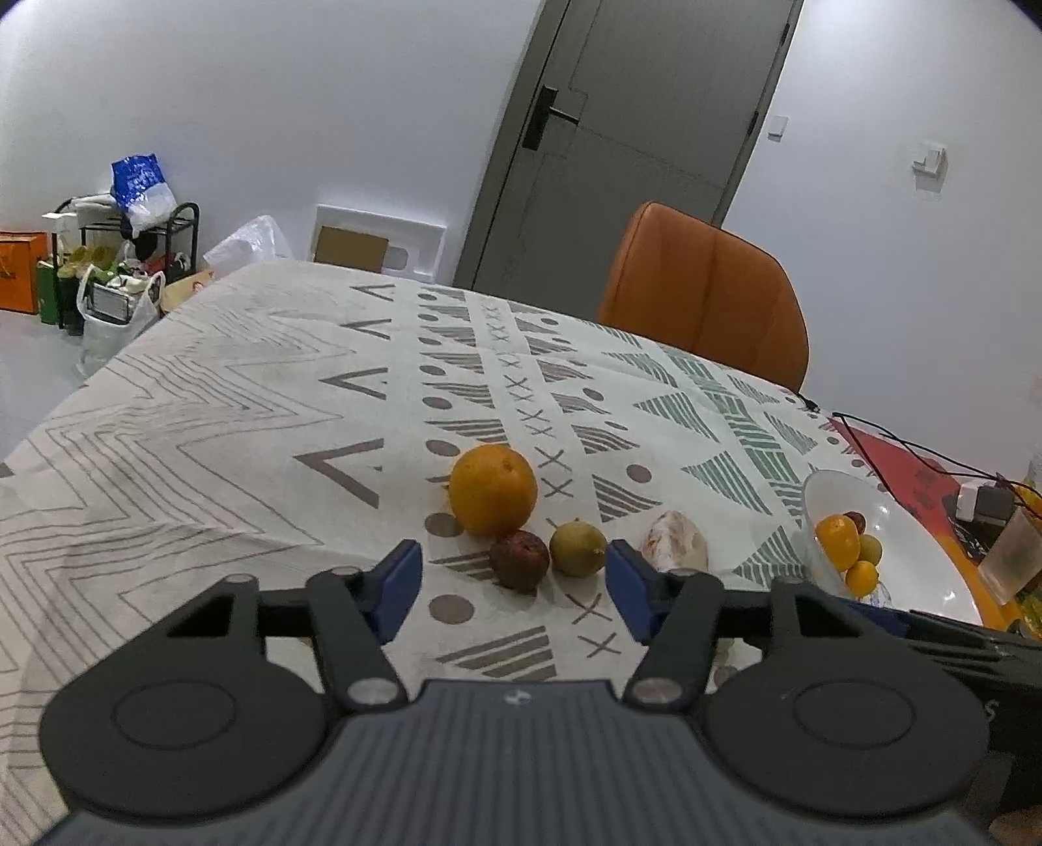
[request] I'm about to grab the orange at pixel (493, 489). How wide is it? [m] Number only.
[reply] 0.039
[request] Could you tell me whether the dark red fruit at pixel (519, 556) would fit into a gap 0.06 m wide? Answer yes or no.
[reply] yes
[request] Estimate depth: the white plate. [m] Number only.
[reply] 0.278
